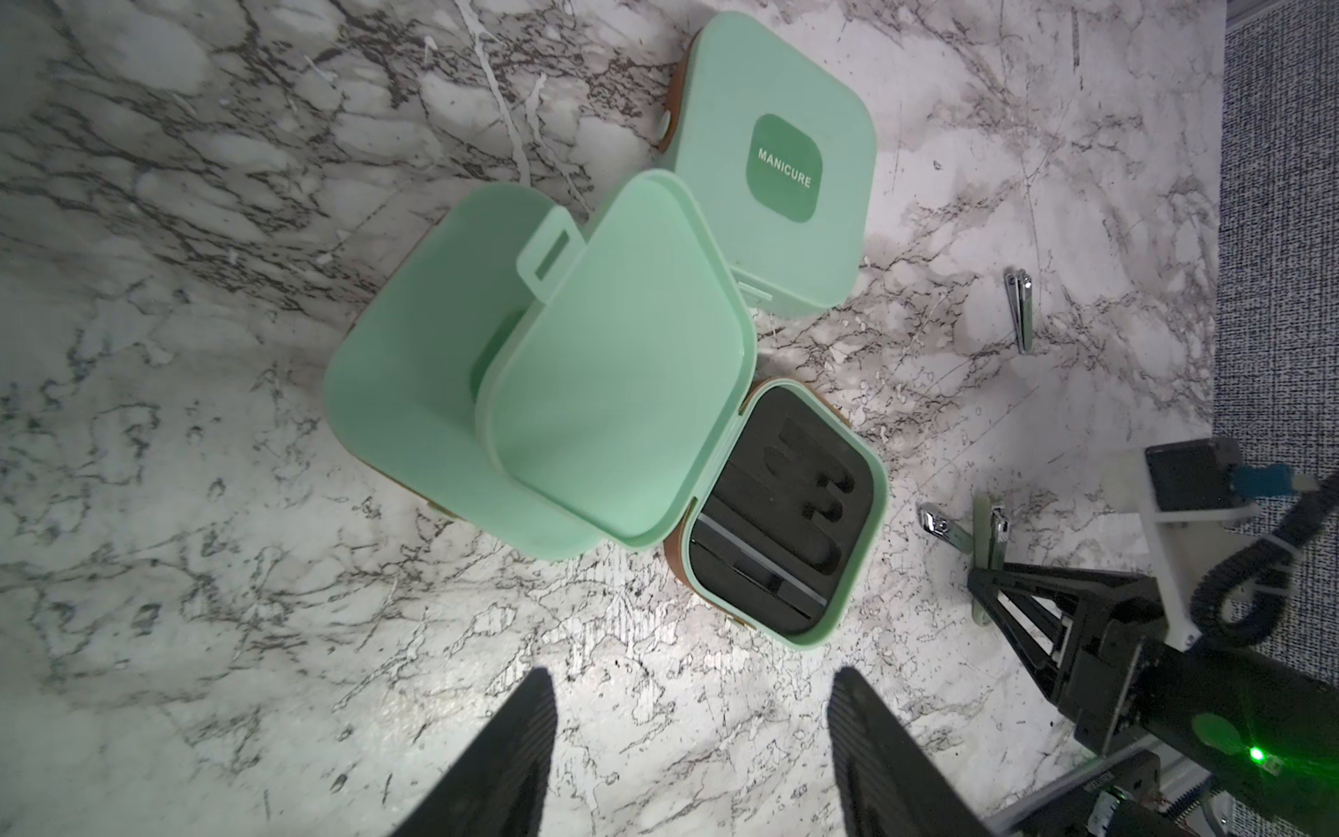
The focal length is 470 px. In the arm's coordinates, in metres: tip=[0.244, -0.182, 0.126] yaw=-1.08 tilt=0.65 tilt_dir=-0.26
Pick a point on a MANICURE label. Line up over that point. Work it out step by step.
MANICURE label: at (775, 158)
Spot straight below the gripper: (555, 552)
Gap right in the image ≈ 0.091 m
Gap up in the image ≈ 0.162 m
Image right, in the arm's axes = (cos(yaw), sin(yaw)) = (cos(-1.08), sin(-1.08)) = (0.471, -0.882)
Image up, in the arm's axes = (-sin(yaw), cos(yaw)) = (0.882, 0.471)
Move = gap right × image right + gap up × image up = 0.091 × (0.471, -0.882) + 0.162 × (0.882, 0.471) = (0.186, -0.004) m
Goal = tip + move = (0.244, -0.182) + (0.186, -0.004) = (0.430, -0.186) m
Length of the move = √(0.186² + (-0.004)²) = 0.186 m
Already lined up (within 0.02 m)? 0.186 ≥ 0.02, so no
